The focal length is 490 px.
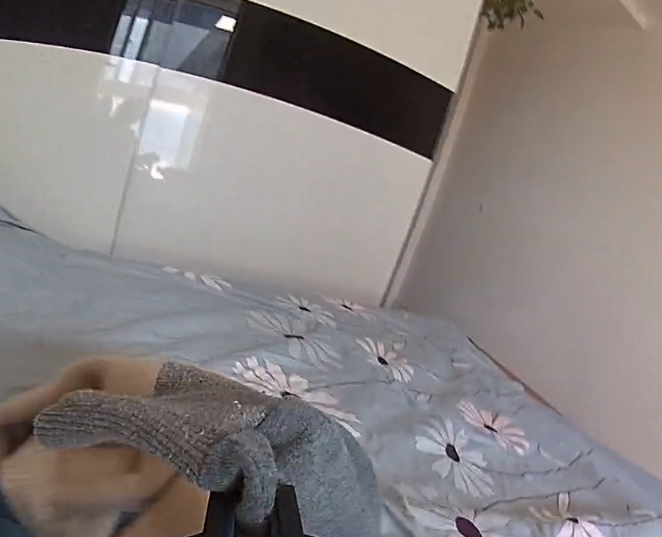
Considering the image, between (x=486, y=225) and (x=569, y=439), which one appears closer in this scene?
(x=569, y=439)

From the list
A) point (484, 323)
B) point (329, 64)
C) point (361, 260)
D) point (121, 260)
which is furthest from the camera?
point (484, 323)

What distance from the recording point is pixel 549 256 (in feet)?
8.421

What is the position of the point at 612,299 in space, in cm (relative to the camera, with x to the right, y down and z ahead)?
(142.4, 7.9, 217.0)

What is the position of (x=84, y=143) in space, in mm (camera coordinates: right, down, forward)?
(-686, -393, 1256)

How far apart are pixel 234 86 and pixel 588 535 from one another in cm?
142.5

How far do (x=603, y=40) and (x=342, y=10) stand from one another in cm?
190.8

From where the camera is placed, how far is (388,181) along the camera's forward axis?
176.3cm

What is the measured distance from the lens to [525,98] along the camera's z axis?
2.881 meters

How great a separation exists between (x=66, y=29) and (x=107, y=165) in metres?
0.439

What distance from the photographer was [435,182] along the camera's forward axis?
3.477 metres

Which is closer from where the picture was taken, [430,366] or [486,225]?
[430,366]

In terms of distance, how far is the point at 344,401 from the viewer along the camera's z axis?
851 mm

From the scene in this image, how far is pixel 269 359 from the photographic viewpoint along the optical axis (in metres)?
0.901

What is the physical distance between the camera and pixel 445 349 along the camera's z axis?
133.9 centimetres

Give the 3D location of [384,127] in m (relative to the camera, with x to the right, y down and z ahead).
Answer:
(0.197, -0.500, 1.681)

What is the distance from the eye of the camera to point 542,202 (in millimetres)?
2664

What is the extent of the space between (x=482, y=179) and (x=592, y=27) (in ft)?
4.316

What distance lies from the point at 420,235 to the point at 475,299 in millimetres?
752

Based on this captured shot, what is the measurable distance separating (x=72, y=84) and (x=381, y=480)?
1272 millimetres

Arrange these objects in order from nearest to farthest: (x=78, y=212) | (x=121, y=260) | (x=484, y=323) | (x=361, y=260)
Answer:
(x=121, y=260), (x=78, y=212), (x=361, y=260), (x=484, y=323)

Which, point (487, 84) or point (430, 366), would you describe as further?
point (487, 84)

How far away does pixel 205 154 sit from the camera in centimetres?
144.1
